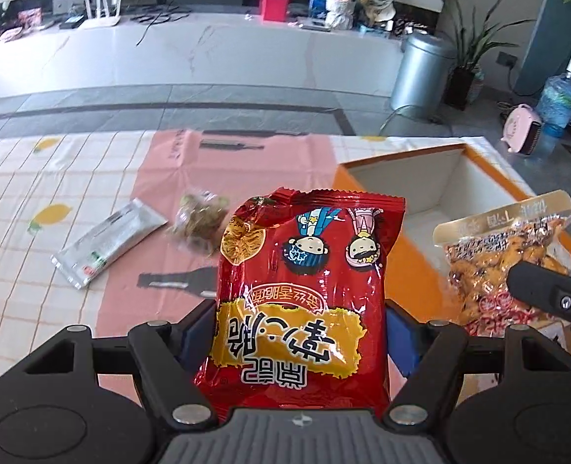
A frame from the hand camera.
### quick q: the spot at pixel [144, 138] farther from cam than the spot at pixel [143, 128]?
No.

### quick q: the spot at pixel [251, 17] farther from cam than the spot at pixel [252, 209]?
Yes.

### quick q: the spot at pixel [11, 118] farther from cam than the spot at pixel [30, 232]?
Yes.

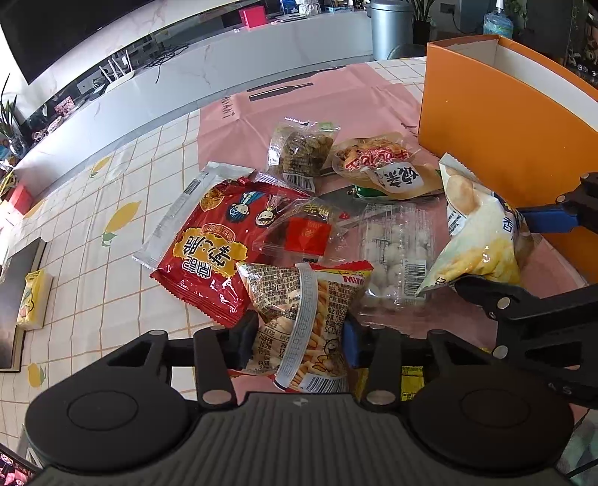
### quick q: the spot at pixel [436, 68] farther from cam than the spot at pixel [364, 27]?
No.

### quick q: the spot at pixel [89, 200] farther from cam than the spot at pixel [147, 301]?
Yes.

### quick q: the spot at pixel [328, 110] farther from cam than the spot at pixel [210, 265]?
Yes.

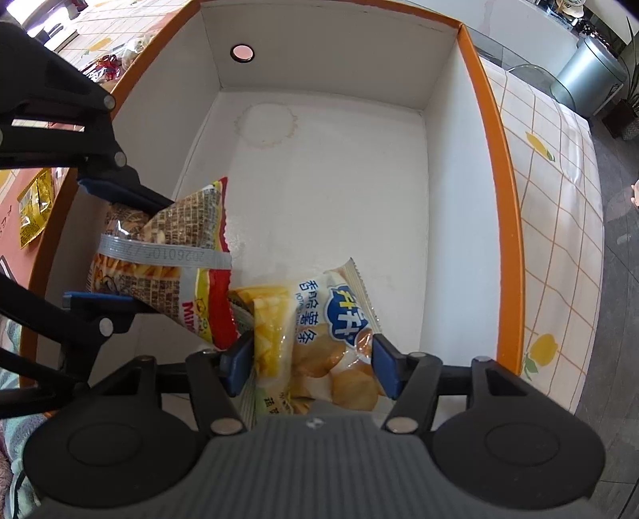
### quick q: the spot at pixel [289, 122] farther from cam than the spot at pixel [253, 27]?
Yes.

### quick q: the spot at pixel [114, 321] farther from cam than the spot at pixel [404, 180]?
No.

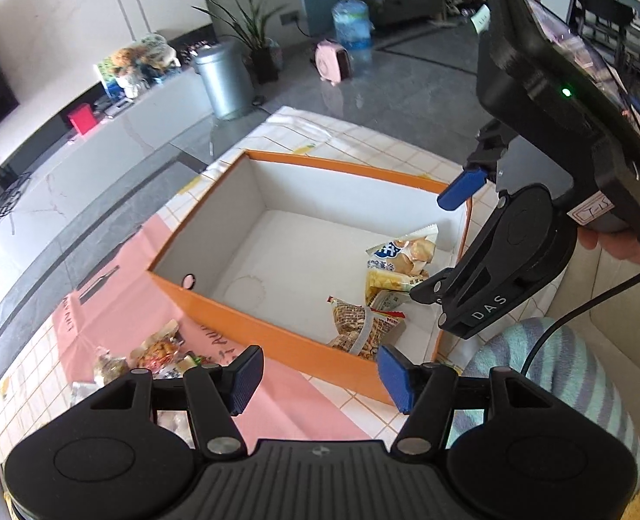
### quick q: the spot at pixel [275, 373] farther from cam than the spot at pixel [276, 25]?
No.

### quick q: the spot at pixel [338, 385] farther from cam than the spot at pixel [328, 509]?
Yes.

